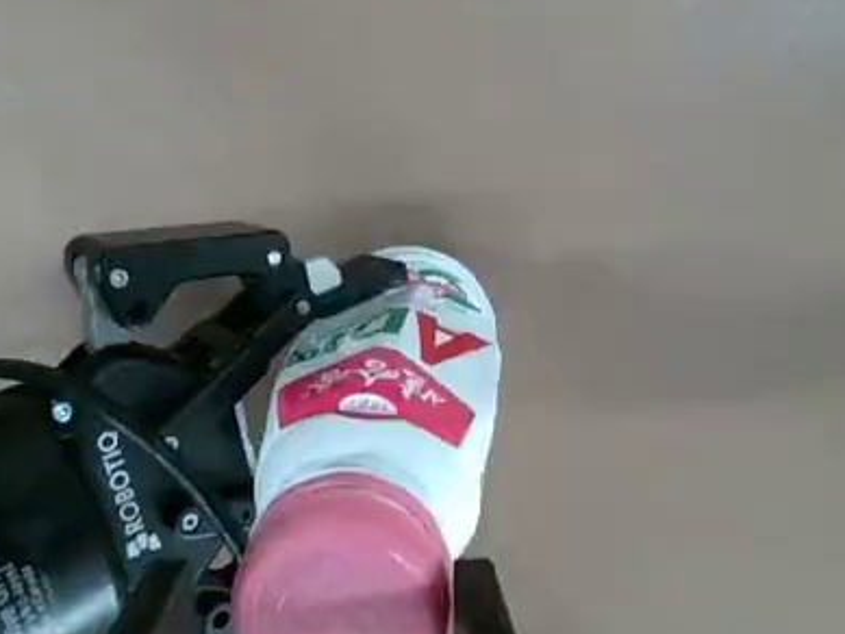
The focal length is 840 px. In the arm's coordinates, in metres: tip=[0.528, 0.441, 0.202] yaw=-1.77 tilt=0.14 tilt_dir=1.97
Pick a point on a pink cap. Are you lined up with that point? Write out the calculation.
Pink cap: pixel (346, 593)
Going straight down, the gripper lands at: (328, 591)
Offset right in the image ≈ 0.004 m
Offset up in the image ≈ 0.004 m
Image right, in the arm's axes = (cos(yaw), sin(yaw)) = (cos(-1.77), sin(-1.77)) = (-0.198, -0.980)
Image up, in the arm's axes = (-sin(yaw), cos(yaw)) = (0.980, -0.198)
Move = offset right × image right + offset up × image up = 0.004 × (-0.198, -0.980) + 0.004 × (0.980, -0.198) = (0.003, -0.005) m
Goal = tip + move = (0.528, 0.441) + (0.003, -0.005) = (0.531, 0.436) m
Length of the move = √(0.003² + (-0.005)²) = 0.006 m
Lined up (within 0.02 m)? 0.006 < 0.02, so yes
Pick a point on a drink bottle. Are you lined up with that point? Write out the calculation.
Drink bottle: pixel (383, 389)
Going straight down, the gripper lands at: (328, 591)
Offset right in the image ≈ 0.005 m
Offset up in the image ≈ 0.026 m
Image right, in the arm's axes = (cos(yaw), sin(yaw)) = (cos(-1.77), sin(-1.77)) = (-0.198, -0.980)
Image up, in the arm's axes = (-sin(yaw), cos(yaw)) = (0.980, -0.198)
Move = offset right × image right + offset up × image up = 0.005 × (-0.198, -0.980) + 0.026 × (0.980, -0.198) = (0.024, -0.010) m
Goal = tip + move = (0.528, 0.441) + (0.024, -0.010) = (0.552, 0.431) m
Length of the move = √(0.024² + (-0.010)²) = 0.026 m
Lined up (within 0.02 m)? 0.026 ≥ 0.02, so no
